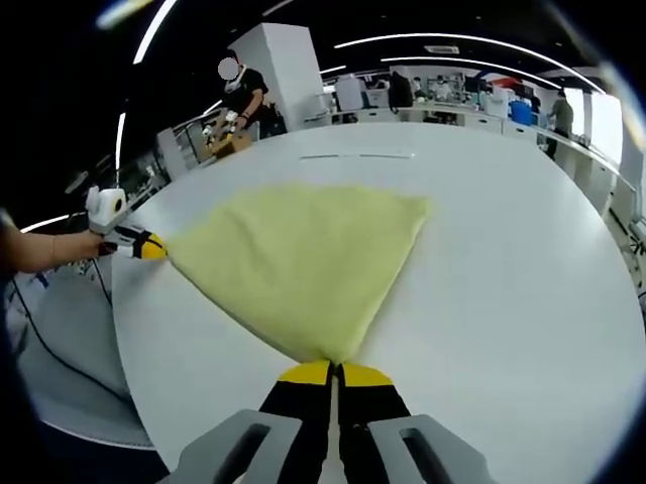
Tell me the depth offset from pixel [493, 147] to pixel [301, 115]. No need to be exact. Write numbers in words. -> one thousand nine hundred forty-one millimetres
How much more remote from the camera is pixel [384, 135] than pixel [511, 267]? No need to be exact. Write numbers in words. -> four hundred fifty-three millimetres
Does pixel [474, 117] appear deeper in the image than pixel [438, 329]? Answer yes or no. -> yes
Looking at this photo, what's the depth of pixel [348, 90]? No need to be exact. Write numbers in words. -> one thousand seven hundred ninety millimetres
